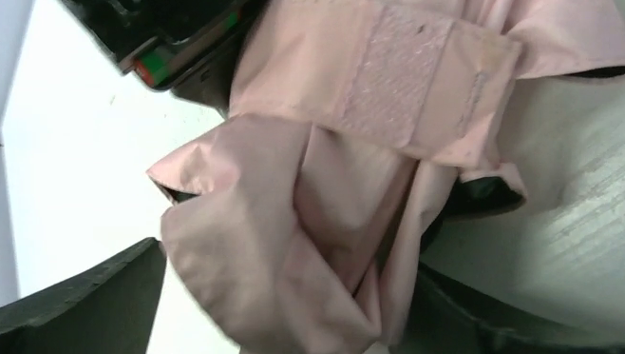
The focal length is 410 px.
Tell which is farther away: point (x=97, y=314) or point (x=531, y=217).
That's point (x=531, y=217).
Tell which is farther away: point (x=239, y=334) or point (x=619, y=81).
That's point (x=619, y=81).
How far off is point (x=491, y=312) from whoever took this picture in millimetres?
82 mm or so.
What's the 3D distance point (x=619, y=81) to point (x=107, y=298) in millimetres?
Somewhere around 141 mm.
How far from the camera would you say point (x=107, y=298) is in millimetres?
97 mm or so.
I want to know how far point (x=329, y=270) is from the camera. (Unit: millimetres)
90 mm, roughly.
Now find how far point (x=531, y=217) is from point (x=239, y=334). (Unit: millimetres)
I'd say 89 mm.
